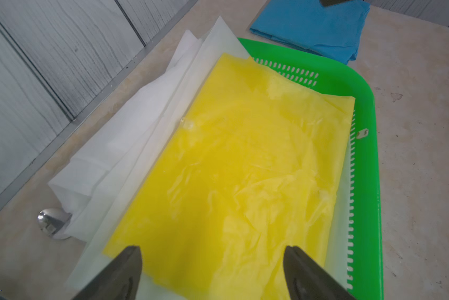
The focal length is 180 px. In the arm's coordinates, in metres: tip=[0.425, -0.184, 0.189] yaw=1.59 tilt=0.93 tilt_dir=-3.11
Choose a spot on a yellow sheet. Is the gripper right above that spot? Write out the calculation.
Yellow sheet: at (236, 195)
Going straight down, the gripper lands at: (209, 249)
Offset right in the image ≈ 0.027 m
Offset up in the image ≈ 0.043 m
Image right, in the arm's axes = (cos(yaw), sin(yaw)) = (cos(1.59), sin(1.59)) = (-0.019, 1.000)
Image up, in the arm's axes = (-sin(yaw), cos(yaw)) = (-1.000, -0.019)
Move = offset right × image right + offset up × image up = 0.027 × (-0.019, 1.000) + 0.043 × (-1.000, -0.019) = (-0.044, 0.026) m
Goal = tip + move = (0.425, -0.184) + (-0.044, 0.026) = (0.381, -0.158) m
Distance to move = √((-0.044)² + 0.026²) = 0.051 m
Lined up (within 0.02 m)? 0.051 ≥ 0.02, so no
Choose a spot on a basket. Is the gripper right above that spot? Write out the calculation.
Basket: at (317, 72)
Going straight down, the gripper lands at: (209, 249)
Offset right in the image ≈ 0.173 m
Offset up in the image ≈ 0.231 m
Image right, in the arm's axes = (cos(yaw), sin(yaw)) = (cos(1.59), sin(1.59)) = (-0.019, 1.000)
Image up, in the arm's axes = (-sin(yaw), cos(yaw)) = (-1.000, -0.019)
Move = offset right × image right + offset up × image up = 0.173 × (-0.019, 1.000) + 0.231 × (-1.000, -0.019) = (-0.234, 0.169) m
Goal = tip + move = (0.425, -0.184) + (-0.234, 0.169) = (0.191, -0.015) m
Distance to move = √((-0.234)² + 0.169²) = 0.289 m
Lined up (within 0.02 m)? 0.289 ≥ 0.02, so no
